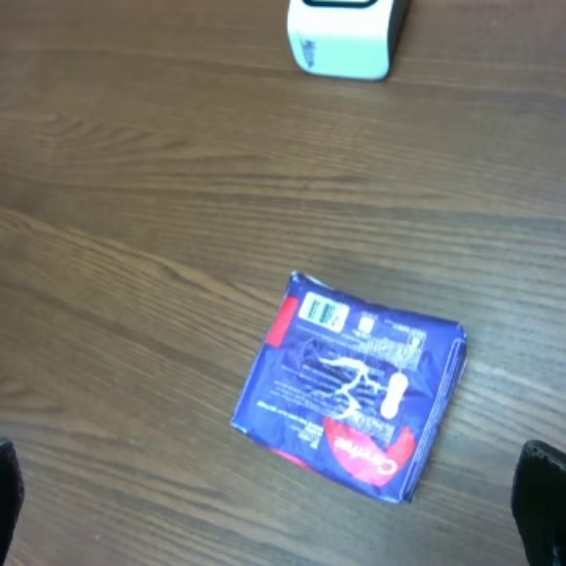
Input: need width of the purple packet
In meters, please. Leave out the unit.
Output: 0.126
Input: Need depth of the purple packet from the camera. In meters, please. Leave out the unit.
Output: 0.334
